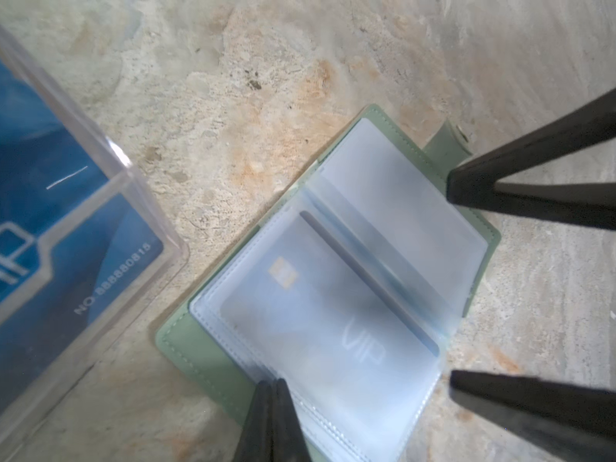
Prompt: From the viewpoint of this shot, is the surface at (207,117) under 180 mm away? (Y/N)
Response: Y.

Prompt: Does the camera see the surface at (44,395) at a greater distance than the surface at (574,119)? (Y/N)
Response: N.

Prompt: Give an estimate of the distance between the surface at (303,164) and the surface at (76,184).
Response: Around 95 mm.

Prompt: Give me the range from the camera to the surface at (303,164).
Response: The surface at (303,164) sits about 131 mm away.

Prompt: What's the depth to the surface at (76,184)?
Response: It's roughly 55 mm from the lens.

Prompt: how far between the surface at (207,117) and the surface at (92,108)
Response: Around 44 mm, point to point.

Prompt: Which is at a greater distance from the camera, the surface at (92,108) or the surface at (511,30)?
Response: The surface at (511,30) is the farther one.

